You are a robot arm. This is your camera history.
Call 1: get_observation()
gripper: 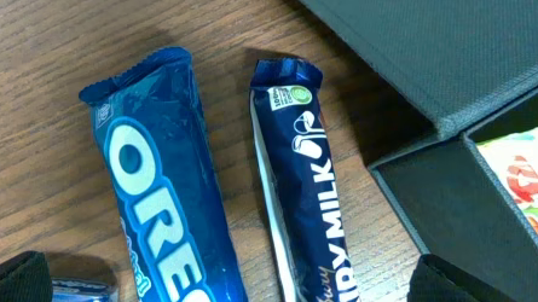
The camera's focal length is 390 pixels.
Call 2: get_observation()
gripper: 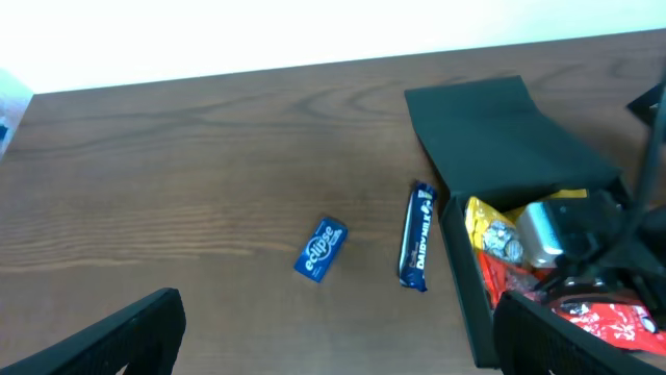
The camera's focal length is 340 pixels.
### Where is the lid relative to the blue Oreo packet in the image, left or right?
Right.

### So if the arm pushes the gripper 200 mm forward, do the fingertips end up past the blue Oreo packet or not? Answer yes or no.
No.

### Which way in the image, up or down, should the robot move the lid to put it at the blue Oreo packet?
Down.

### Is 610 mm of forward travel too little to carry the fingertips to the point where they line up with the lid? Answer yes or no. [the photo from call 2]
No.

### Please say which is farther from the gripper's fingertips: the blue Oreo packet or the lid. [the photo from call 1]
The lid.

